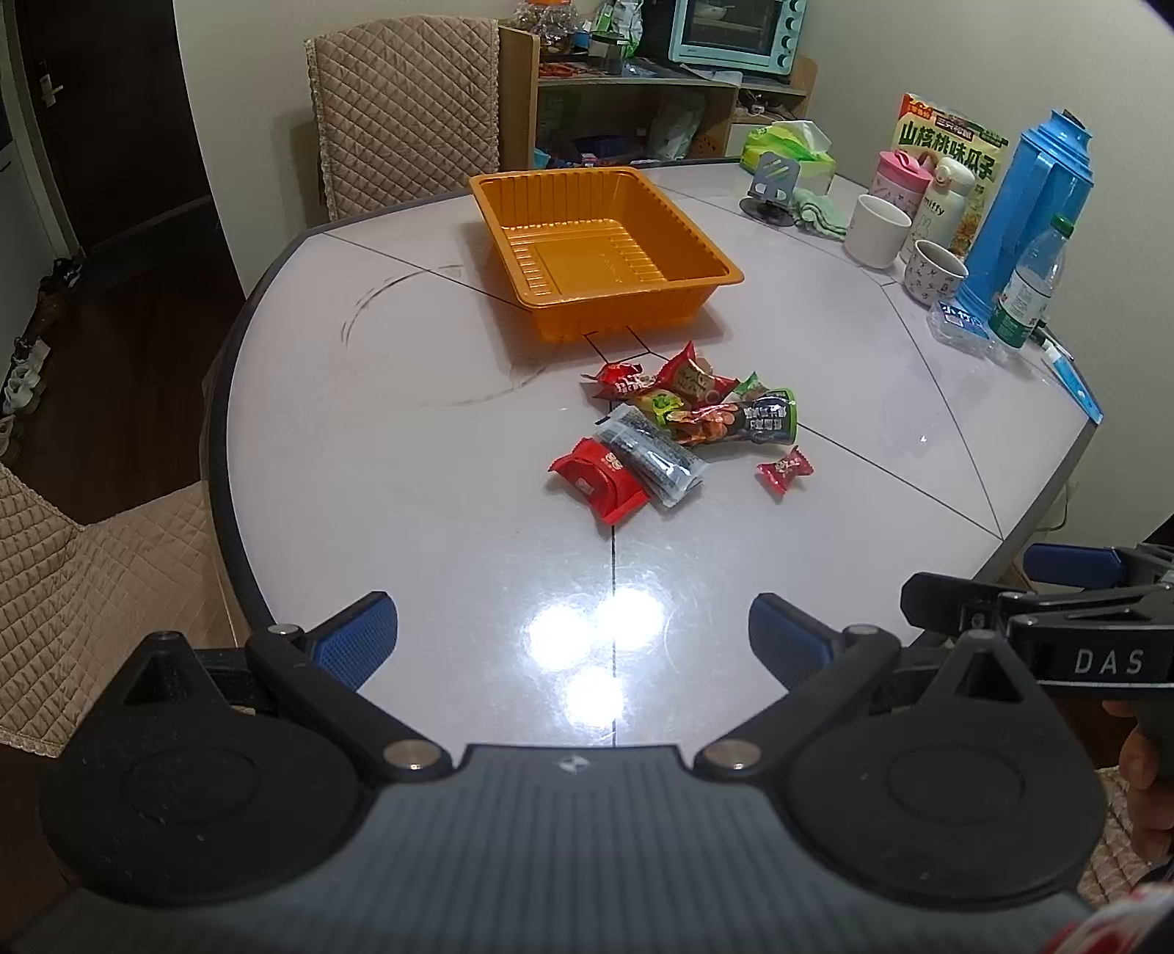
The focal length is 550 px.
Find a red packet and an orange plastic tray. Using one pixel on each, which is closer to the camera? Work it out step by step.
Red packet: pixel (593, 468), depth ≈ 37.9 cm
Orange plastic tray: pixel (593, 246), depth ≈ 60.4 cm
Compare the depths: 37.9 < 60.4
Answer: red packet
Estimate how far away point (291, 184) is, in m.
1.20
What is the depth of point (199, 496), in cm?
72.4
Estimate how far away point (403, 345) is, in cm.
48.4
